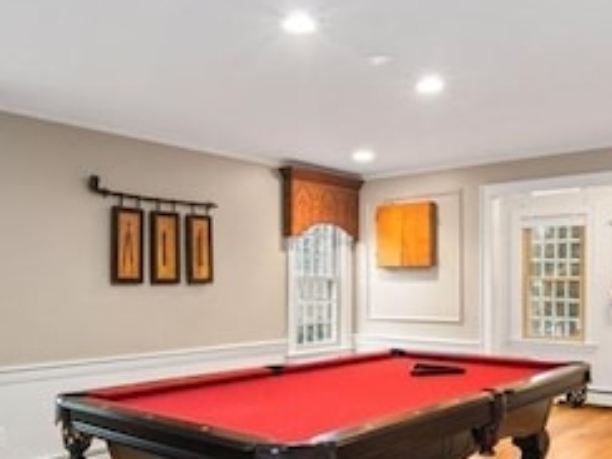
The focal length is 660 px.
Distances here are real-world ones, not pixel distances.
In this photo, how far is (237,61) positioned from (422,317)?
344cm

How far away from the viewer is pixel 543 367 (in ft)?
11.3

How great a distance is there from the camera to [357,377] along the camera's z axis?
3340mm

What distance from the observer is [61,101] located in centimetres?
401

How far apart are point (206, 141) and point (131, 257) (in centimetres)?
105

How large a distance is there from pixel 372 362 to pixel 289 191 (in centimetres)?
224

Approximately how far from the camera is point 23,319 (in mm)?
4029

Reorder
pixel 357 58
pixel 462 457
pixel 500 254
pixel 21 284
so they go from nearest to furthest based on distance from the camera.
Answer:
pixel 462 457 → pixel 357 58 → pixel 21 284 → pixel 500 254

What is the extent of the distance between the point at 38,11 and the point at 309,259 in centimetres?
373

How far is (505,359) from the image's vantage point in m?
3.71

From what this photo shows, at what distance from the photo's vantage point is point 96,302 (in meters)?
4.39

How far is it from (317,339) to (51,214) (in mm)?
2776

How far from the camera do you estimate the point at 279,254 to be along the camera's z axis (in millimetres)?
5689

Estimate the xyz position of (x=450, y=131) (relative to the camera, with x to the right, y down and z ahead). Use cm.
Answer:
(101, -65, 470)

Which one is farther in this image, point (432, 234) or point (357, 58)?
point (432, 234)

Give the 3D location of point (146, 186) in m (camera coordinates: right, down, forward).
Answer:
(-1.12, -0.27, 4.76)

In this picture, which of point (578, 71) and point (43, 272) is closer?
point (578, 71)

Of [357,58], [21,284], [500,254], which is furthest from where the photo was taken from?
[500,254]

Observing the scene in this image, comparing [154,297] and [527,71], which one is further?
[154,297]

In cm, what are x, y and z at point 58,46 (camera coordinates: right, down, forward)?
(-111, -80, 312)

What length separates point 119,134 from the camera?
182 inches

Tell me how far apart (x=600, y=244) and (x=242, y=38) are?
510 cm

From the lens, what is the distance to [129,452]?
240 centimetres
